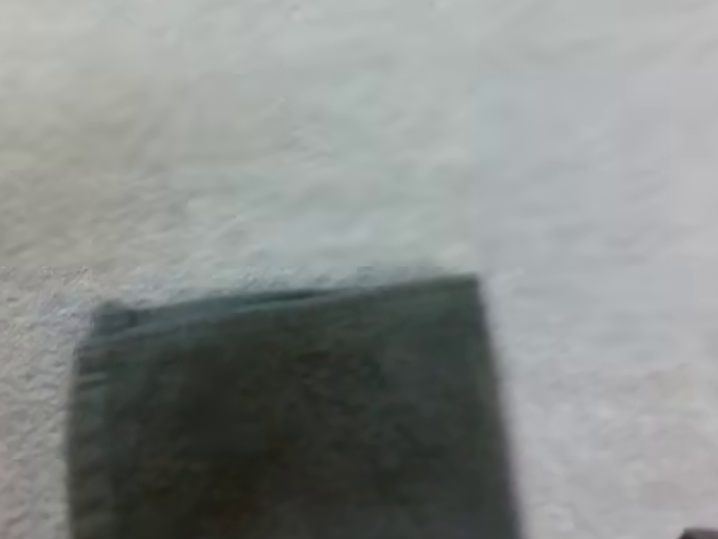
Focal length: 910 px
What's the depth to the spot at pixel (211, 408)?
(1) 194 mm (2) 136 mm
(1) 194 mm
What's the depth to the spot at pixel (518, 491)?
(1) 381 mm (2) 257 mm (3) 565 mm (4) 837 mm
(2) 257 mm
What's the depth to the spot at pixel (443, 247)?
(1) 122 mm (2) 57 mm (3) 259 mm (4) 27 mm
(3) 259 mm
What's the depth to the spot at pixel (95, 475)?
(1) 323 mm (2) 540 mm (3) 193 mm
(3) 193 mm
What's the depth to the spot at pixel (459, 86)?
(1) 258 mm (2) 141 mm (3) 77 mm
(1) 258 mm
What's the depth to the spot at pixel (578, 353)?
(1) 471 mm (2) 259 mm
(2) 259 mm
